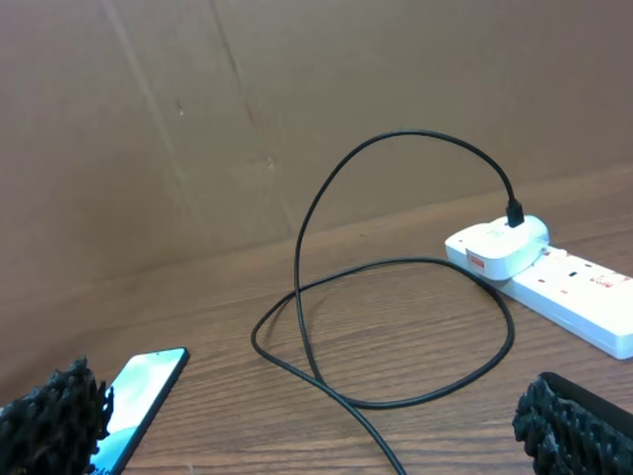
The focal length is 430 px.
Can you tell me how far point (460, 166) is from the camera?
0.58 metres

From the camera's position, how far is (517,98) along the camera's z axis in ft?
1.75

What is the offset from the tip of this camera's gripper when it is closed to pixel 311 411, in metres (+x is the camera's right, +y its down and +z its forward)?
(-0.005, 0.104, 0.246)

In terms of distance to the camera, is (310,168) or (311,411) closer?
(311,411)

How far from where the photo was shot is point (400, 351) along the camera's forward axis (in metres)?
0.37

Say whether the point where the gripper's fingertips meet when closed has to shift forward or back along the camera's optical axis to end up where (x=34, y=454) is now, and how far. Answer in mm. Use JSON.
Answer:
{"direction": "back", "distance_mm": 23}

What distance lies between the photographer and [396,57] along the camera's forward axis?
1.753 ft

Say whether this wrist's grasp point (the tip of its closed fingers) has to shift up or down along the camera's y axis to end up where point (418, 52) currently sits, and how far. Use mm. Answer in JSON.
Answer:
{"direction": "up", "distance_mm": 265}

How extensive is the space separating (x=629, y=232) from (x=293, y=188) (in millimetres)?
411

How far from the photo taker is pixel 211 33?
1.819 ft

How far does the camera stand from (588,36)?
492mm

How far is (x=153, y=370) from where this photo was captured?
44.2cm

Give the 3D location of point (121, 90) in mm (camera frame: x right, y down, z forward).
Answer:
(-275, -208, 605)

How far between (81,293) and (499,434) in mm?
691

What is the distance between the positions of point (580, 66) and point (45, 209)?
31.91 inches

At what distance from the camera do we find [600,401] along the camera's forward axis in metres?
0.08

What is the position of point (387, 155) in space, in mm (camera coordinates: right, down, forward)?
(97, -114, 589)

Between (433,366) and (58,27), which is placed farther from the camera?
(58,27)

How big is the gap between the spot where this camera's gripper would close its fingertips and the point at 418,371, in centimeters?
27.0

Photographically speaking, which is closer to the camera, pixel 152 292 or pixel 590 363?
pixel 590 363

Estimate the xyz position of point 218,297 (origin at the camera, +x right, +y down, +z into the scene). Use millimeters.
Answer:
(-128, 78, 561)

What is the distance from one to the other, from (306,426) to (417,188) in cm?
38.0

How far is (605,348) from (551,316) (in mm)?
47

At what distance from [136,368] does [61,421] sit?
0.42 meters

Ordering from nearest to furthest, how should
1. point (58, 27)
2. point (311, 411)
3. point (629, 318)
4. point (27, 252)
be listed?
1. point (629, 318)
2. point (311, 411)
3. point (58, 27)
4. point (27, 252)

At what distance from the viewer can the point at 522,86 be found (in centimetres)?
52.6

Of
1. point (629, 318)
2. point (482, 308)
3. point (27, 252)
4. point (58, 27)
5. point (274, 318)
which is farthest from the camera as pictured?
point (27, 252)
